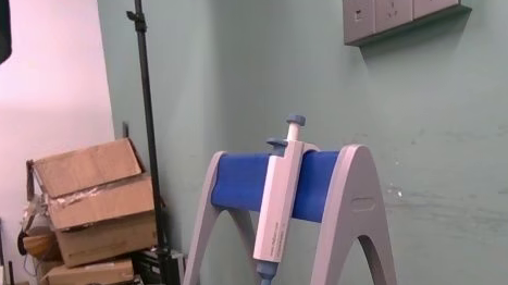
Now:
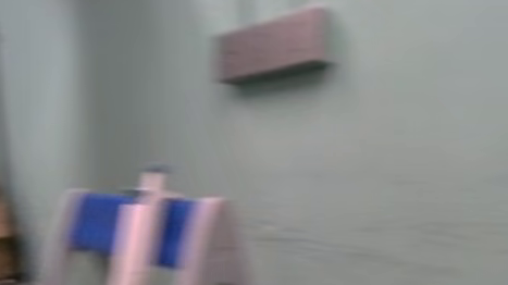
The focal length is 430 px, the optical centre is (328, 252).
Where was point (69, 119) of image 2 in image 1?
[208, 98]
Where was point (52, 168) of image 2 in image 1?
[194, 145]
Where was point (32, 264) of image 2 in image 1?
[174, 236]
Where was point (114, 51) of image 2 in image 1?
[248, 28]
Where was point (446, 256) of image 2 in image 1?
out of view
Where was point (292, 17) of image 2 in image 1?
out of view
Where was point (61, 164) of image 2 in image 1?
[201, 142]
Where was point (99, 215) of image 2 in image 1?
[241, 174]
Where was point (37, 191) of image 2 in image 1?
[182, 168]
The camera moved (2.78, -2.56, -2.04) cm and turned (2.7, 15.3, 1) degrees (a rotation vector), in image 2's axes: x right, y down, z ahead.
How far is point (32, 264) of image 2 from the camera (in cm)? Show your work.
Same point in image 1: (174, 236)
Lens distortion: small
With the camera's turn undone = (174, 236) rotated by (-2.7, -15.3, -1) degrees = (27, 260)
Parallax in x = 27 - 32 = -5 px, too small to triangulate
Depth by eye ≈ 160.7 cm
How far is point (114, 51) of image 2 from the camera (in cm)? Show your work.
Same point in image 1: (248, 28)
Lens distortion: small
With the camera's turn undone = (248, 28) rotated by (-2.7, -15.3, -1) degrees = (119, 37)
Parallax in y = 37 - 51 = -14 px
Pixels from centre = 37 - 252 = -215 px
Depth = (focal length * move down - pixels from centre * move ahead) / parallax = (430 * (-2.56) - (-215) * (-2.04)) / (-14) = (-1100.8 - 438.6) / (-14) = -1539.4 / (-14) = 110.0 cm
